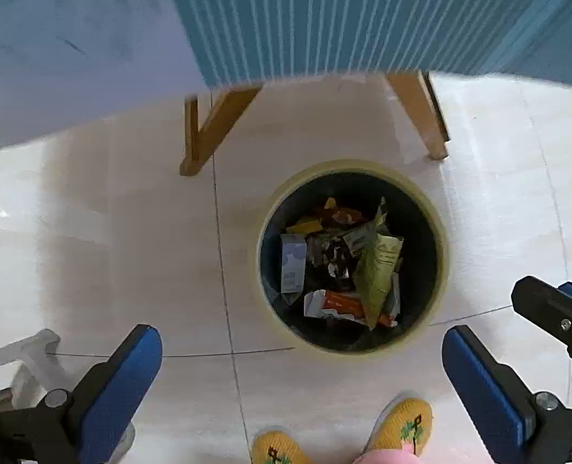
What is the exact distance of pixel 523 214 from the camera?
0.60 metres

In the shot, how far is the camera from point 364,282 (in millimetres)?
443

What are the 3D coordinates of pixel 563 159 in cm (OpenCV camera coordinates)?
(69.2, -18.6, 61.0)

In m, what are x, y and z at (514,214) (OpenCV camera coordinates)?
(0.489, -0.038, 0.598)

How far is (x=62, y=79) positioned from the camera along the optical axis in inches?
3.32

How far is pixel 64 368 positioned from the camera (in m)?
0.60

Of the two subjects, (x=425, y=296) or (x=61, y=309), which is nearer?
(x=425, y=296)

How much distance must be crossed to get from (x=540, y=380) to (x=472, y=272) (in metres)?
0.33

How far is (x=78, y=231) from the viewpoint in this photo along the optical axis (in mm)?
640

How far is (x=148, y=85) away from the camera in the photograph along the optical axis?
10.3 centimetres

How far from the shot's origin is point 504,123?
62.8 centimetres

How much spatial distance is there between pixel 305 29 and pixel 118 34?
5.5 cm

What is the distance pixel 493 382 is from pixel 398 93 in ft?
1.18

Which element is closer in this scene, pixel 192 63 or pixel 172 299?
pixel 192 63

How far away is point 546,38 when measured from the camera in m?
0.08

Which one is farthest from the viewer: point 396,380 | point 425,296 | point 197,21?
point 396,380

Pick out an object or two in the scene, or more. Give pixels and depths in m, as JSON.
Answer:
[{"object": "creased yellow-green printed paper packet", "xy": [379, 266], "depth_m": 0.399}, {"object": "red-and-white wrapper", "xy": [336, 304], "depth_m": 0.463}, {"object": "small lilac-and-white carton", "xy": [293, 262], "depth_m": 0.477}]

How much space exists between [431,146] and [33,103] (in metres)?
0.58
